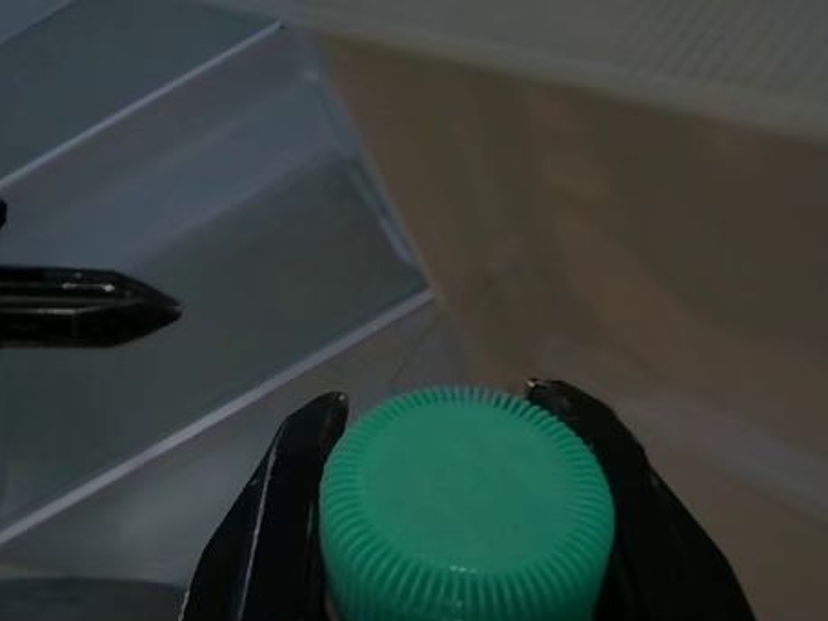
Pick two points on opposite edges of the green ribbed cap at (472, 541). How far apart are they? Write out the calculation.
True span: about 2.7 cm
Endpoints: (321, 541), (610, 541)
Span in pixels = 610 - 321 = 289 px
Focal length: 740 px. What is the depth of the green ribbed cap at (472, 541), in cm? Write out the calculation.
Distance from the camera = focal length * true span / span in pixels = 740 * 2.7 / 289 = 6.9 cm
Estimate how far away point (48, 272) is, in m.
0.275
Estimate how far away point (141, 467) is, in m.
0.509
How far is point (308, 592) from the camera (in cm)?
6.7
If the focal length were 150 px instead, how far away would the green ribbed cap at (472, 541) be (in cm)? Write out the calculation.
Distance from the camera = focal length * true span / span in pixels = 150 * 2.7 / 289 = 1.4 cm
